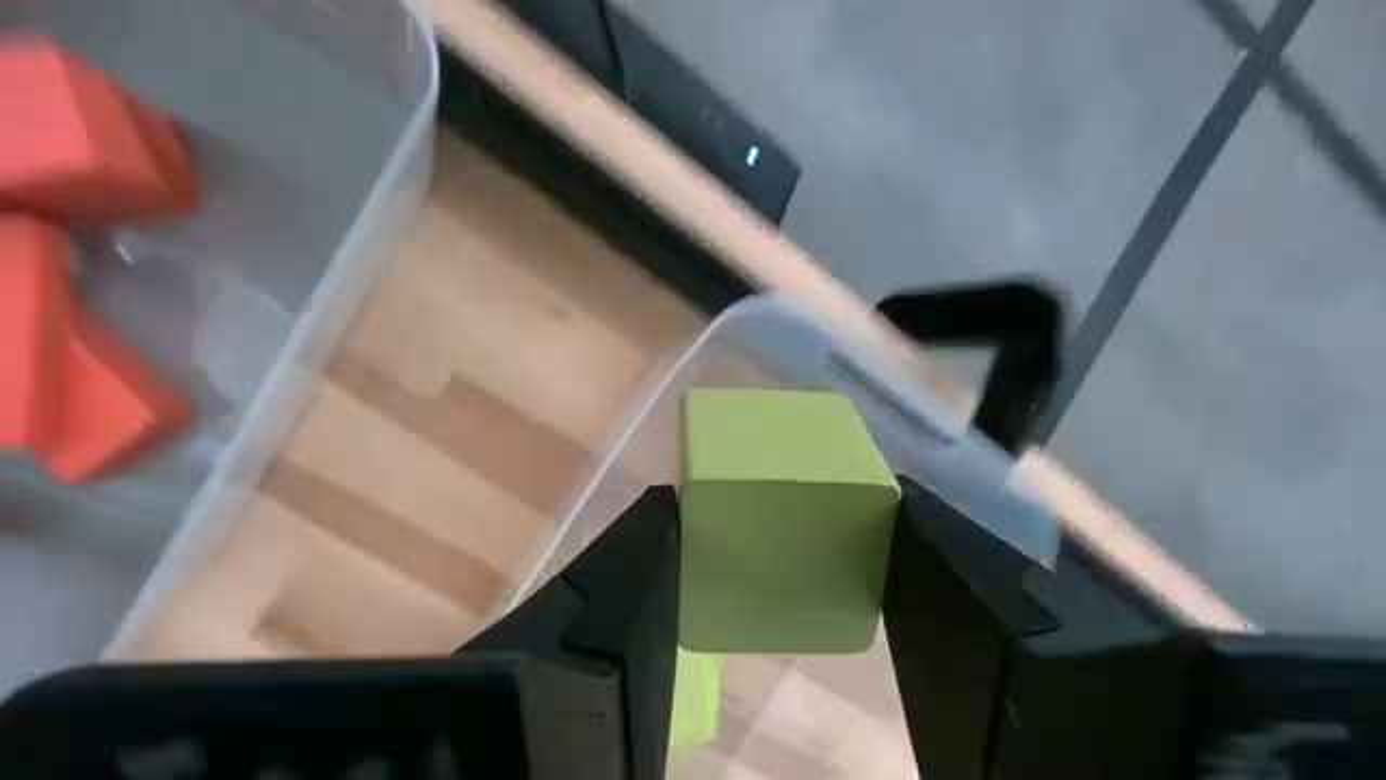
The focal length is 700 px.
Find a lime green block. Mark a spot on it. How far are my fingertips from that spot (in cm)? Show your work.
Where the fingertips would meet: pixel (774, 511), depth ~ 10.9 cm
Lime green block: pixel (791, 490), depth ~ 9.2 cm
Ahead = object depth - fingertip depth = 9.2 - 10.9 = -1.7 cm
Right of the fingertips ~ 0.1 cm
Down from the fingertips ~ -0.6 cm
Total distance = sqrt(ahead**2 + right**2 + down**2) = sqrt((-1.7)**2 + 0.1**2 + (-0.6)**2) = 1.8 cm
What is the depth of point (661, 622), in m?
0.080
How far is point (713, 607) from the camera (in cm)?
9.8
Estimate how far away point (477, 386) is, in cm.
26.0
